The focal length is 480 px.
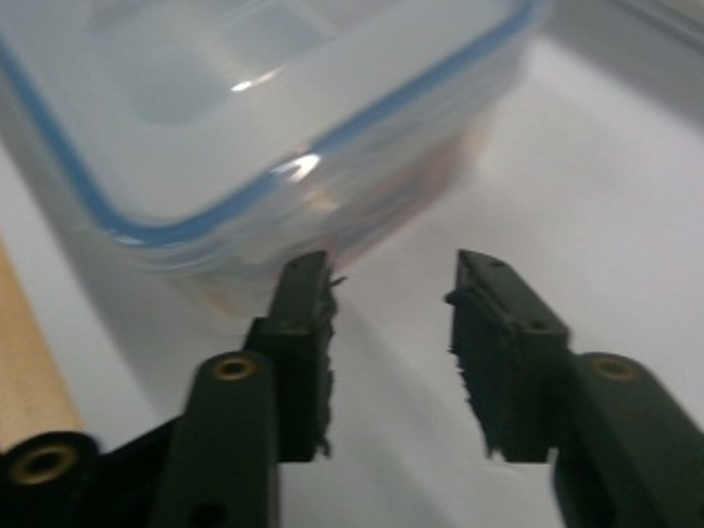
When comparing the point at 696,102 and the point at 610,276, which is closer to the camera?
the point at 610,276

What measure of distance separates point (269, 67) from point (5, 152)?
117 mm

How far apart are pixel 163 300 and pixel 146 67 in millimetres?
120

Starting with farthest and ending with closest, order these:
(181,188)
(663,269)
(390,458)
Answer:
(181,188)
(663,269)
(390,458)

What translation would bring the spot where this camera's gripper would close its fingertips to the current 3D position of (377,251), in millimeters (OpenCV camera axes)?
(0, -11, 54)

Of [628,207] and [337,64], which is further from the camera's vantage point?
[337,64]

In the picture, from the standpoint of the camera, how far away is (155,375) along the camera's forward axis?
0.153 meters

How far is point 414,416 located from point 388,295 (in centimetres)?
3.9

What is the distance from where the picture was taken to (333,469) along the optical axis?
0.136 m

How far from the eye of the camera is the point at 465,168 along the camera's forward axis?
0.593 feet

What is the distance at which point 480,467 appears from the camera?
0.133 m

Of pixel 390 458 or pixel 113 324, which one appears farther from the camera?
pixel 113 324

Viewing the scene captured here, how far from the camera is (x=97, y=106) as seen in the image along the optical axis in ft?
0.685

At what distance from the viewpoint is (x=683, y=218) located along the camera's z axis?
0.165m

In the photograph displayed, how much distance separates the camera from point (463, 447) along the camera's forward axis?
0.136 metres

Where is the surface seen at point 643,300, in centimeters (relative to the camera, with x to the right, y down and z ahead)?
(9.3, 1.2, 15.2)

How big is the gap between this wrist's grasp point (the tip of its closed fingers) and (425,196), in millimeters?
73

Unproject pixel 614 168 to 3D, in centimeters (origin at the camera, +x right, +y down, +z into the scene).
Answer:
(9.7, -3.5, 17.6)

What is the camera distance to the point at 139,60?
0.220m

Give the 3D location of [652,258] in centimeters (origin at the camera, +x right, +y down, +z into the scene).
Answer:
(10.0, -0.2, 15.9)

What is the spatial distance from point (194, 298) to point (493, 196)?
111 mm

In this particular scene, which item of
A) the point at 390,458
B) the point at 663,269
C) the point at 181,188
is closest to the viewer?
the point at 390,458

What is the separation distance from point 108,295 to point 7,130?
101 millimetres

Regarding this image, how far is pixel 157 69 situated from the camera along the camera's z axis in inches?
8.54

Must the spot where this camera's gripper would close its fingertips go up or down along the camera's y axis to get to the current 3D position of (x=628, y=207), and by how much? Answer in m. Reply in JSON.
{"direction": "up", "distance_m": 0.026}

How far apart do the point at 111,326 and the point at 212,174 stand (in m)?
0.068

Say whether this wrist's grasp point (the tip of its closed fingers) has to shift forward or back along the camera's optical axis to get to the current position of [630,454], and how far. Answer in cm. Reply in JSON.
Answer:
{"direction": "back", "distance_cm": 6.0}
